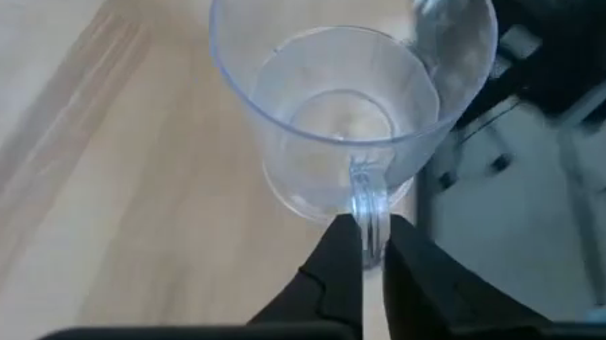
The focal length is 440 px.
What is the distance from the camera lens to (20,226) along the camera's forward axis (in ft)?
0.511

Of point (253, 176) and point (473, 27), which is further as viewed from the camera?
point (253, 176)

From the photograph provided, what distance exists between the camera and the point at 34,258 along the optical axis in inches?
6.04

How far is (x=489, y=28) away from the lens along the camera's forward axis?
4.34 inches

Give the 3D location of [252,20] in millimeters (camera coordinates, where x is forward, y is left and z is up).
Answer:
(128, 15, 44)

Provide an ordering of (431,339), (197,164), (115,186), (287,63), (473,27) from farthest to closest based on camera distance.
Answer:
(197,164) > (115,186) > (287,63) > (473,27) > (431,339)

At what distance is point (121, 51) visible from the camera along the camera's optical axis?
207 mm

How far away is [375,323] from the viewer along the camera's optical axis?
0.665 ft

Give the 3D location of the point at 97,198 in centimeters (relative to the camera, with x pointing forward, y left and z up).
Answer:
(17.2, 7.8, -1.1)

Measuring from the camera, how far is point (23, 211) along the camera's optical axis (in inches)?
6.23

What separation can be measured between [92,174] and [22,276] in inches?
1.71

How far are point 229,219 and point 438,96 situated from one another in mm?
105

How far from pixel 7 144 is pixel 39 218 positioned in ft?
0.103

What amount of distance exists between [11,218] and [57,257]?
0.067 feet

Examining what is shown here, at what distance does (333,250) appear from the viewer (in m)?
0.084

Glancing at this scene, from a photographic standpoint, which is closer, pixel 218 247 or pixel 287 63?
pixel 287 63

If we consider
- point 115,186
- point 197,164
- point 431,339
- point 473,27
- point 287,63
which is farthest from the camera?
point 197,164

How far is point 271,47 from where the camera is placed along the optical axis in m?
0.139

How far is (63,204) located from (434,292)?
5.78 inches

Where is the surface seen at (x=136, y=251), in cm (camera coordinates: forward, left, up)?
(17.0, 6.3, -3.1)

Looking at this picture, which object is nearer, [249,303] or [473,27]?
[473,27]

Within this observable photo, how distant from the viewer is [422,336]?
67 mm

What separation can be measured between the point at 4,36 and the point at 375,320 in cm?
20.1
